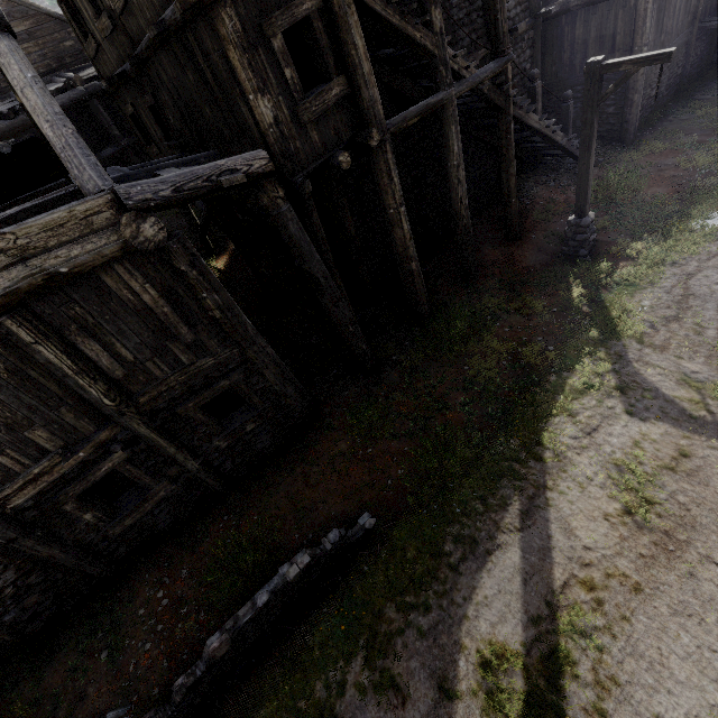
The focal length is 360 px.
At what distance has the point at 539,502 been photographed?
5.99 m

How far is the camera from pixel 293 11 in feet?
19.8

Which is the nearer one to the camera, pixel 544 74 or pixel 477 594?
pixel 477 594

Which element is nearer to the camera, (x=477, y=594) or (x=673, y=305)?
(x=477, y=594)

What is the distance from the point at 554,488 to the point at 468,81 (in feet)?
30.5

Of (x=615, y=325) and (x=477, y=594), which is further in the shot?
(x=615, y=325)

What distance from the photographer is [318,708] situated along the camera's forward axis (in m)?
4.82

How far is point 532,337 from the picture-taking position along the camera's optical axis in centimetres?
901

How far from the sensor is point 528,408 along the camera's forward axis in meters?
7.41

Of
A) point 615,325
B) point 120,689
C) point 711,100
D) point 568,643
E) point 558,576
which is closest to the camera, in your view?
point 568,643

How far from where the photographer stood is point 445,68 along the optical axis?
26.7ft

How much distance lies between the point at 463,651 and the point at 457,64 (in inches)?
448

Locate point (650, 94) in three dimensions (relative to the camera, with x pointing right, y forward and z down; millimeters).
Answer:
(11980, 14773, -10872)

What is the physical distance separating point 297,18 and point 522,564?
9561 mm

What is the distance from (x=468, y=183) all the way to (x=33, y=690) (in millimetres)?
16827

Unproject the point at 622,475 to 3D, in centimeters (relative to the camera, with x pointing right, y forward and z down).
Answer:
(439, 598, 194)

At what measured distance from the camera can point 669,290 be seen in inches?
340

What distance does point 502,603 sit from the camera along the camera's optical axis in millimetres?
5113

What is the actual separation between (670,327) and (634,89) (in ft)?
38.3

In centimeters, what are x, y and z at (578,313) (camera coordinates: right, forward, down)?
(556, 910, -115)

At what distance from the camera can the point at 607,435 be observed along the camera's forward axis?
652 centimetres

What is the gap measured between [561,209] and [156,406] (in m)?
13.8

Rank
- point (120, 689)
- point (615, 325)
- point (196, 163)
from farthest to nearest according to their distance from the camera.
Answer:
point (615, 325) → point (196, 163) → point (120, 689)
